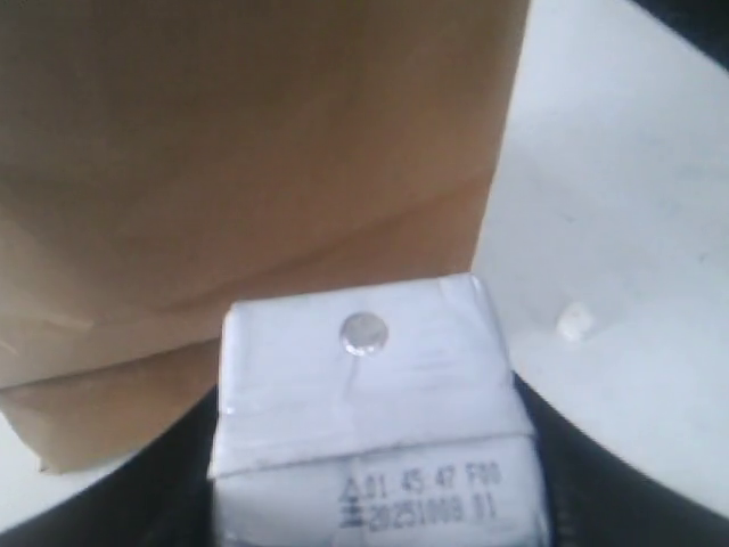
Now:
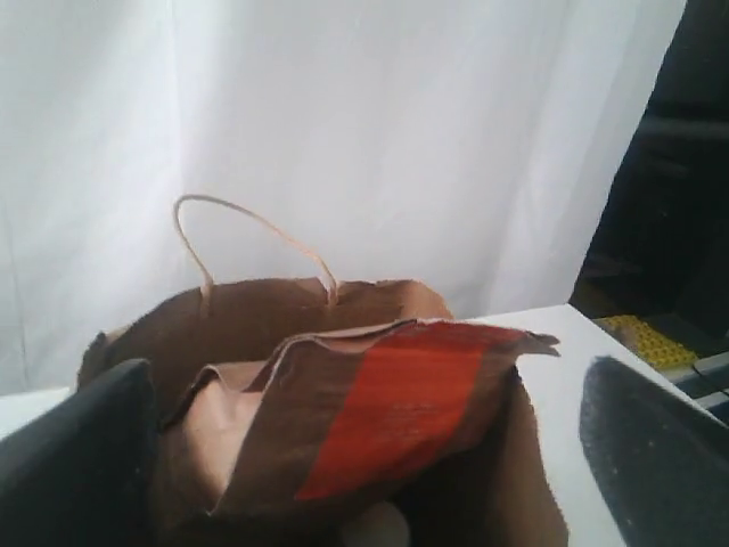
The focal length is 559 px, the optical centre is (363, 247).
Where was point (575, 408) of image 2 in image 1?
[587, 76]
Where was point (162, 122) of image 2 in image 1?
out of view
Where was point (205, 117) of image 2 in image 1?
out of view
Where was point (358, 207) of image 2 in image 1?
out of view
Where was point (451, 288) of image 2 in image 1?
out of view
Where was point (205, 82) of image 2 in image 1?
out of view
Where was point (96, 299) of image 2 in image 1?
out of view
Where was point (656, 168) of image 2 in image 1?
out of view
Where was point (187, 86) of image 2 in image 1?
out of view
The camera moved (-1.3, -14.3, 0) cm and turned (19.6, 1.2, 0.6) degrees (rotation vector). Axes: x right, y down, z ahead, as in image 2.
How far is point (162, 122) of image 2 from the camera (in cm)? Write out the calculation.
Same point in image 1: out of view, so can't triangulate
Depth by eye: about 52.4 cm
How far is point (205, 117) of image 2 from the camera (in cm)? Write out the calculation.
Same point in image 1: out of view, so can't triangulate
Depth by eye: about 53.6 cm
